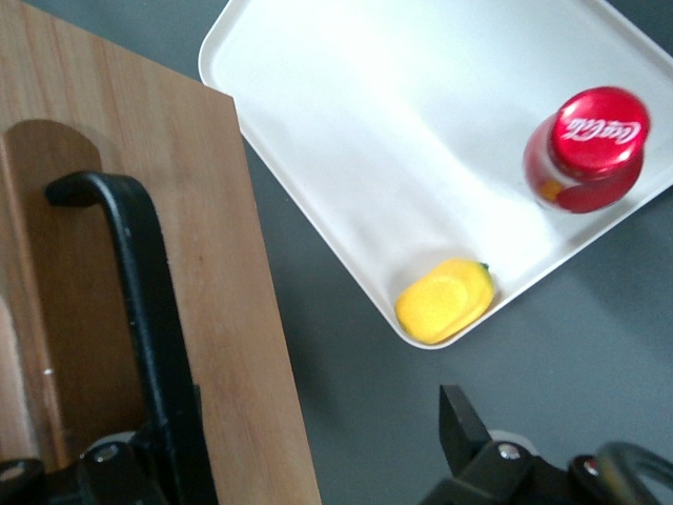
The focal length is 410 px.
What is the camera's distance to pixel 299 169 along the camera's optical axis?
0.39 m

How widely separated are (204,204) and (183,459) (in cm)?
10.9

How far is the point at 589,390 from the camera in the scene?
30.3cm

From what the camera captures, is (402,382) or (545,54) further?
(402,382)

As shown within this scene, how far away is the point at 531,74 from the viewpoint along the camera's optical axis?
11.84 inches

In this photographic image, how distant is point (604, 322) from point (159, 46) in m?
0.52

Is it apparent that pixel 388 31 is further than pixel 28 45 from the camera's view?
Yes

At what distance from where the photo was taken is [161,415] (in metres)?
0.10

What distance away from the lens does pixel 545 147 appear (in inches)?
8.13

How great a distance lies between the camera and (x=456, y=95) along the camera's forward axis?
325 mm

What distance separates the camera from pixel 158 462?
10.8cm

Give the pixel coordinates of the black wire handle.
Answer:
[148,347]

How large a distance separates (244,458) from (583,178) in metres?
0.20

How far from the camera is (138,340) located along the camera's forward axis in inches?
4.00

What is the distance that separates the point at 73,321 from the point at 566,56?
33.9cm

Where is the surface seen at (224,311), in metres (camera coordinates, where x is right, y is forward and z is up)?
(-0.051, 0.176, -0.026)

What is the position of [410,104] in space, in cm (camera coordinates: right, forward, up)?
(5.9, 34.1, 12.5)

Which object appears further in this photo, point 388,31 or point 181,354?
point 388,31
